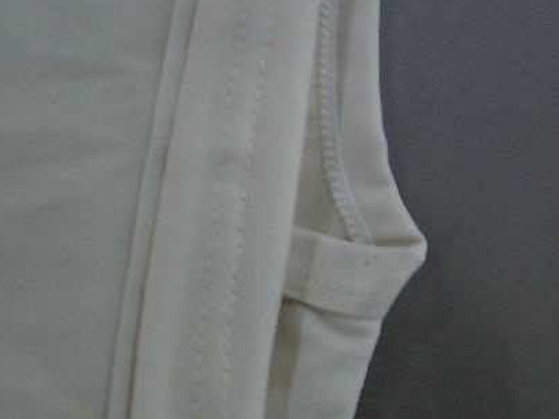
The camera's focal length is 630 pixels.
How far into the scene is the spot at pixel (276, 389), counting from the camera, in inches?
The depth is 5.7in.
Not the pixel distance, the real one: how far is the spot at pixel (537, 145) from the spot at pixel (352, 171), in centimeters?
Roughly 5.1cm.
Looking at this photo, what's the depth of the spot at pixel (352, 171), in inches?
Around 6.3in.
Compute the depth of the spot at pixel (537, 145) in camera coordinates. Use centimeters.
Around 17.1cm.
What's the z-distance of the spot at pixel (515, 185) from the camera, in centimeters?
About 16.9cm from the camera.
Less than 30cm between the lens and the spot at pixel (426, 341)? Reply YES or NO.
YES
